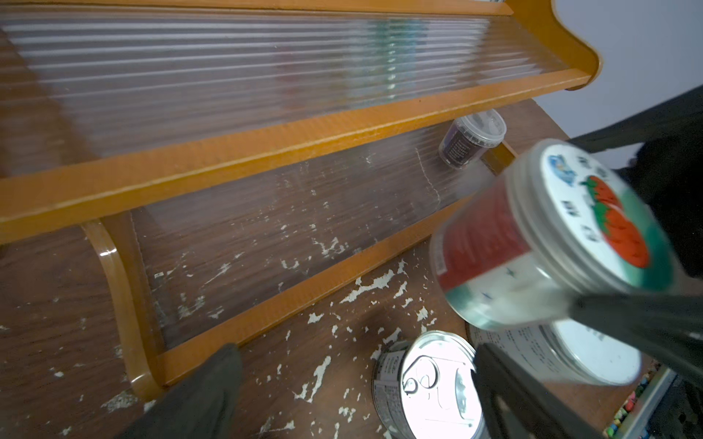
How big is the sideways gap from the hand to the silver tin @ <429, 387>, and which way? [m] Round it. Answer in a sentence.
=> For the fingers to line up with the silver tin @ <429, 387>, the hand should shift 0.05 meters right.
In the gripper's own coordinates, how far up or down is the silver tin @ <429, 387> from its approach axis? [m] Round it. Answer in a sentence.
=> In the wrist view, the vertical jog that puts the tool tip in line with the silver tin @ <429, 387> is 0.09 meters down.
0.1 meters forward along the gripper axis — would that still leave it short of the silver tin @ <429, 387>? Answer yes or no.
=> No
